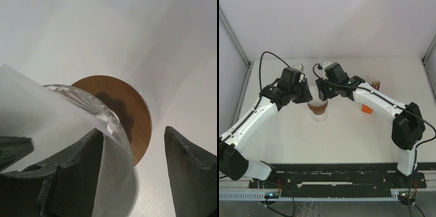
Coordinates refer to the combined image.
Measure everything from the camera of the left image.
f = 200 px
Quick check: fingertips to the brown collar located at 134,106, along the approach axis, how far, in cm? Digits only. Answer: 3.4
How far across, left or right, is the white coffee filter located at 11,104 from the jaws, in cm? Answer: left 7.0
